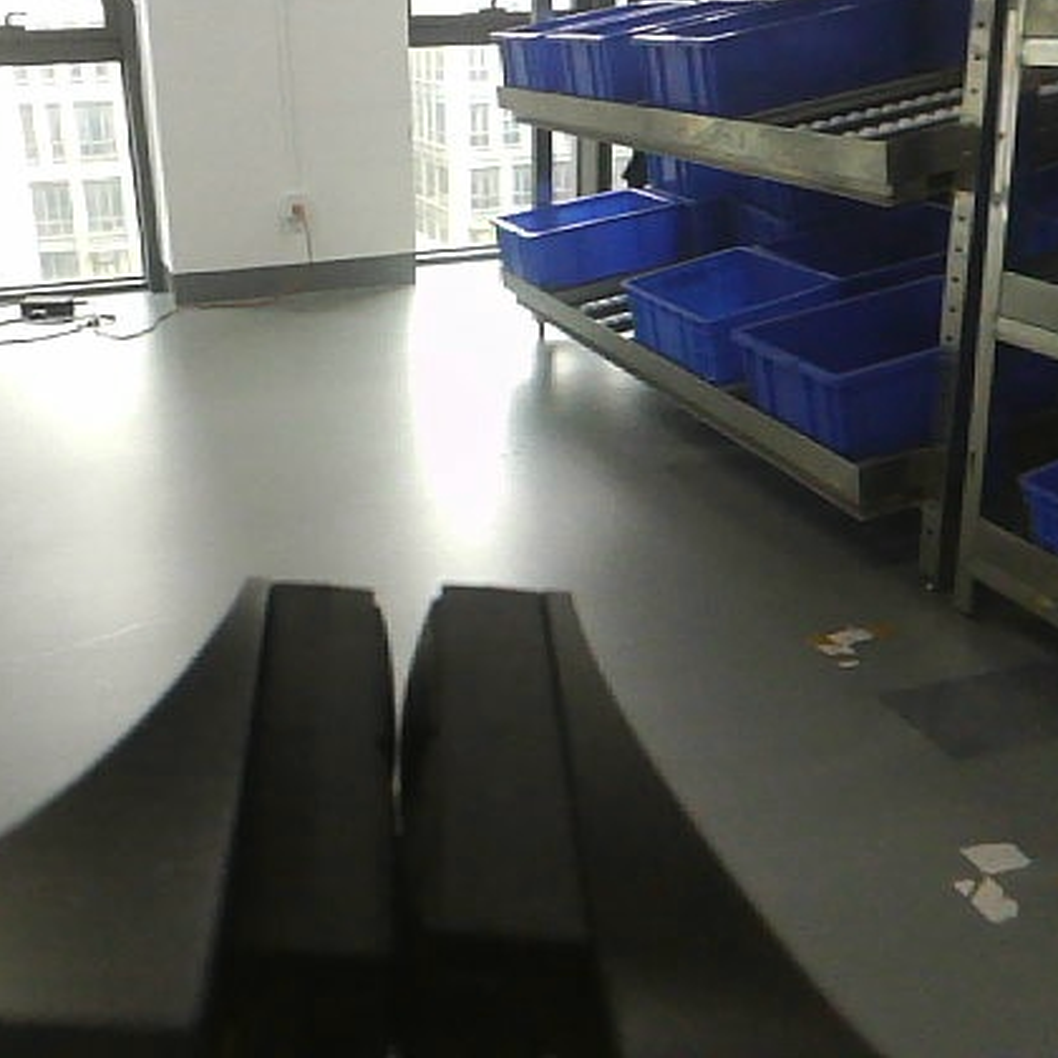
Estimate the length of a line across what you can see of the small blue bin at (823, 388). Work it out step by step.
Real size ≈ 33.6 cm
Opposite edges: (759, 406), (937, 358)
Size in pixels = √((937 − 759)² + (406 − 358)²) = 184 px
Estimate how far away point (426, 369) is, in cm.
331.7
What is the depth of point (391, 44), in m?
4.11
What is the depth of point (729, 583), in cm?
208.7
